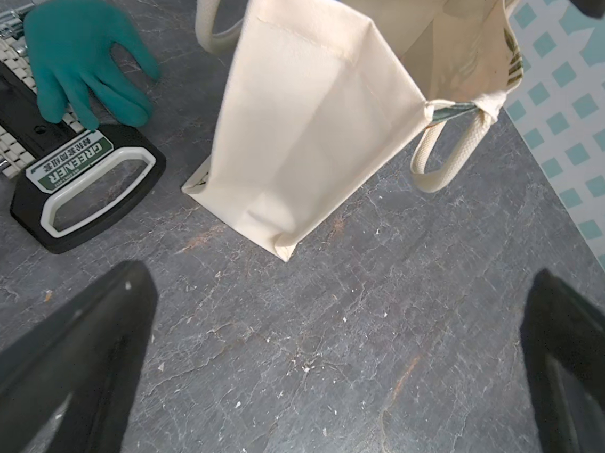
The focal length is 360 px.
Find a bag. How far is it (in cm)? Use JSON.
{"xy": [351, 74], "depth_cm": 19.0}
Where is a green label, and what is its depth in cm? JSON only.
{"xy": [78, 156], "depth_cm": 32.3}
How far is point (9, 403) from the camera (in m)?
0.056
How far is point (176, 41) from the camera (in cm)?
44.2
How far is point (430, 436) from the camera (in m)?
0.376
